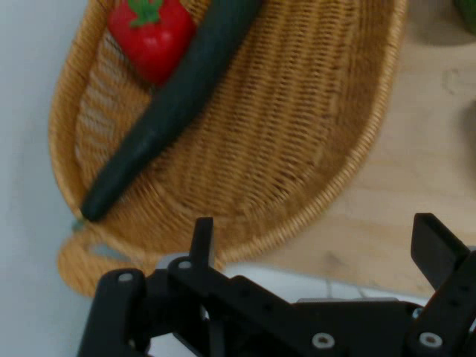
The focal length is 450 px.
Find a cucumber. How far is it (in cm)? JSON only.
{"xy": [177, 102], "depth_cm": 35.9}
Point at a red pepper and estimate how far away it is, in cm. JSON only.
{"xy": [152, 31], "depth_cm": 37.4}
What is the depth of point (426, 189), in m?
0.317
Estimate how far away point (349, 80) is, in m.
0.345
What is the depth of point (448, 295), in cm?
11.0
